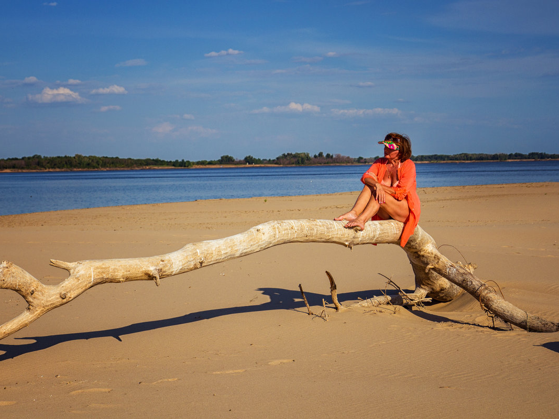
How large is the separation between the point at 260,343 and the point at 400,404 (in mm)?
2065

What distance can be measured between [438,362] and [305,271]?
5.26 m

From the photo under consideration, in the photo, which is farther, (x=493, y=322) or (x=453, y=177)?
(x=453, y=177)

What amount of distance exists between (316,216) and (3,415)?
16097 mm

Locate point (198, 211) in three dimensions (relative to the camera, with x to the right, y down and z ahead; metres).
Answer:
(-4.16, 0.10, 22.79)

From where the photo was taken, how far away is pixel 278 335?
5.43 meters

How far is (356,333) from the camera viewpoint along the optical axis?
540cm

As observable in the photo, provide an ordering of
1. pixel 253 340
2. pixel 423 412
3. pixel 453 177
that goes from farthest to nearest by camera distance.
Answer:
1. pixel 453 177
2. pixel 253 340
3. pixel 423 412

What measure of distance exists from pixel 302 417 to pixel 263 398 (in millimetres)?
437

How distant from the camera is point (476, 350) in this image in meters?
4.72

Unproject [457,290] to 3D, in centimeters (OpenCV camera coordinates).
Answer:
(287, 132, 714)

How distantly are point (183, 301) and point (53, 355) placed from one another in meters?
2.69

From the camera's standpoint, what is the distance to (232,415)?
11.2ft

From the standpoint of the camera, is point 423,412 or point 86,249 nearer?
point 423,412

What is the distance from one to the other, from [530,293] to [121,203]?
93.4 feet

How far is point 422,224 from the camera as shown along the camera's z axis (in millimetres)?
16191

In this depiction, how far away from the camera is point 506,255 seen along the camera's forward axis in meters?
10.3

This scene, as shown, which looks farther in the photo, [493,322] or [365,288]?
[365,288]

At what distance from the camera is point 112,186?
174 ft

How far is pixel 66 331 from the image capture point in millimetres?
5974

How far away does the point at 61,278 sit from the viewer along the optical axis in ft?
28.9

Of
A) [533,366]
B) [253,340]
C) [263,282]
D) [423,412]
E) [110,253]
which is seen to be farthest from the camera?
[110,253]

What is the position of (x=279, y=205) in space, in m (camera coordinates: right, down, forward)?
(0.00, -0.25, 25.56)
